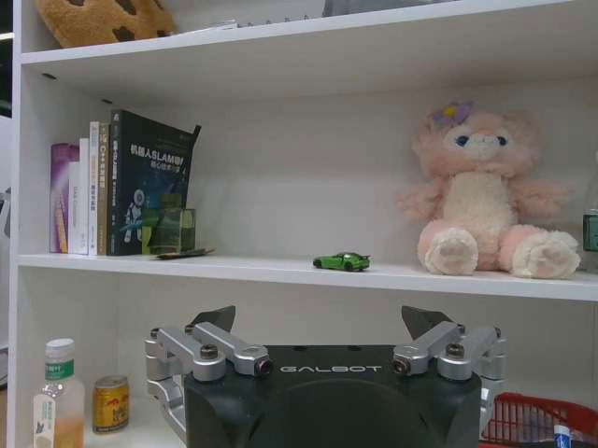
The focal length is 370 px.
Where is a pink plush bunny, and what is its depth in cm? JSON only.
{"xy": [476, 156], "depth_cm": 54.4}
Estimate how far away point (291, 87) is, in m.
0.685
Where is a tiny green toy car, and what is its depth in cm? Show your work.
Location: (351, 261)
Edges: (313, 261), (369, 261)
Size in pixels = 369 - 313 = 56 px
True size: about 7.9 cm
Distance from the camera = focal length * true size / size in pixels = 370 * 7.9 / 56 = 52.2 cm
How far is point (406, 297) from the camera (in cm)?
69.0
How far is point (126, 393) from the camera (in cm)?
71.6
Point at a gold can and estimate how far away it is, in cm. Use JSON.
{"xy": [110, 392], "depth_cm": 69.3}
